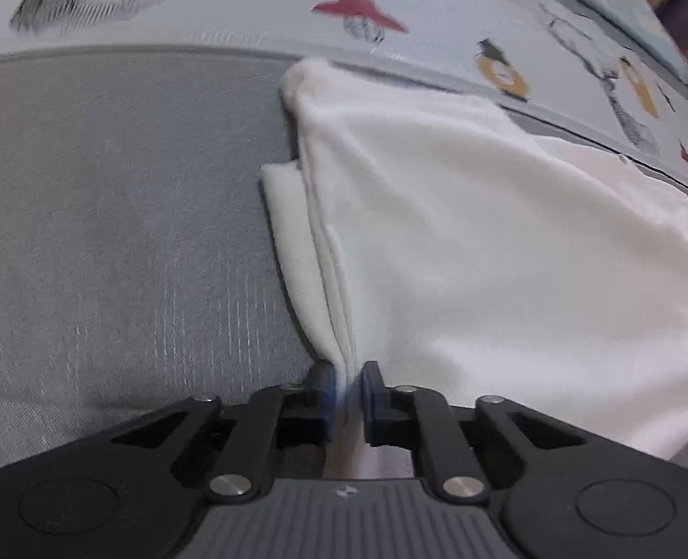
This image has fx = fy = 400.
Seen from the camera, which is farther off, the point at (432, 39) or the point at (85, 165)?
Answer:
The point at (432, 39).
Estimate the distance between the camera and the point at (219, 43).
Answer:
8.2 inches.
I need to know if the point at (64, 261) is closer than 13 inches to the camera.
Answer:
Yes.
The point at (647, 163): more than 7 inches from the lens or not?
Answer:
Yes.
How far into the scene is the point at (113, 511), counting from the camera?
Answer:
1.9 inches.
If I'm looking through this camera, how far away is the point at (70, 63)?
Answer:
6.7 inches.
